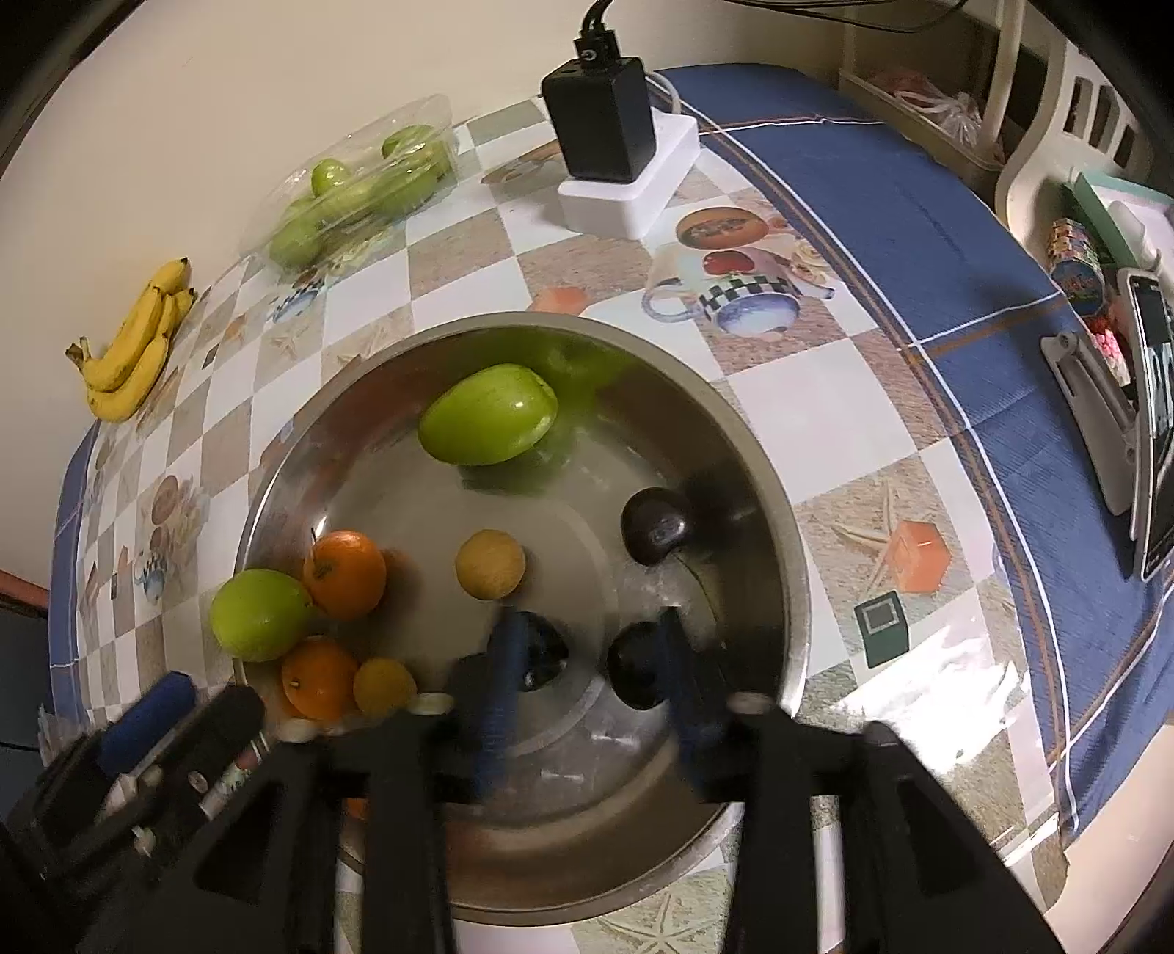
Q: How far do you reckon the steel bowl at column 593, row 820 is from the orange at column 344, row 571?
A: roughly 133 mm
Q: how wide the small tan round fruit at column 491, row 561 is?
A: roughly 25 mm
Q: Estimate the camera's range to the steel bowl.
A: roughly 135 mm
